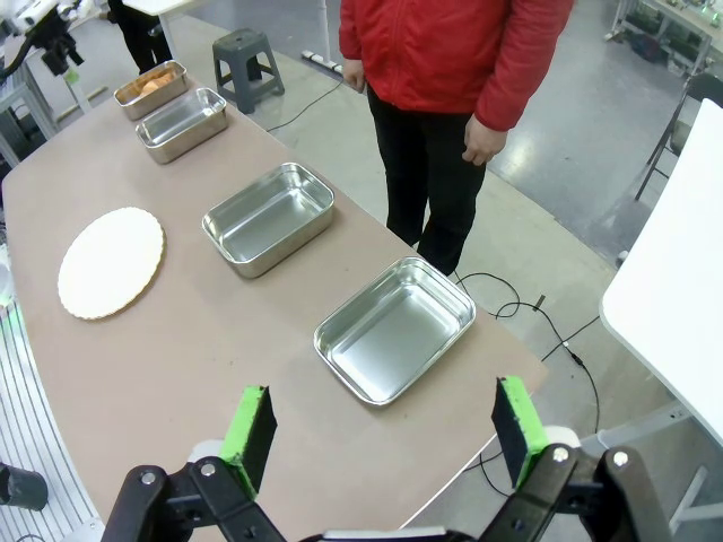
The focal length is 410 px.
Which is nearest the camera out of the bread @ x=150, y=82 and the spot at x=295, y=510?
spot at x=295, y=510

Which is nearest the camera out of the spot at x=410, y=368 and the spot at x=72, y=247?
spot at x=410, y=368

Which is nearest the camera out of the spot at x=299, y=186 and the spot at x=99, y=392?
spot at x=99, y=392

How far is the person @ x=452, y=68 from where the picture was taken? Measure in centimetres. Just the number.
69.1

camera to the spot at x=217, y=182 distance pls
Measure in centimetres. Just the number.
70.0

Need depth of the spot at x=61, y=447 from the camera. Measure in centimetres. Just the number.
57.7

